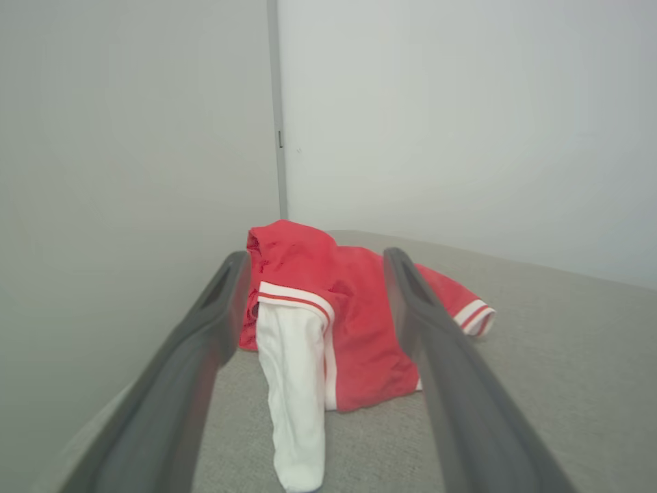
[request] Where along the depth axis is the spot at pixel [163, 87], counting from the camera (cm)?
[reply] 45.8 centimetres.
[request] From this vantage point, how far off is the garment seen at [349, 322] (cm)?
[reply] 28.6 centimetres.
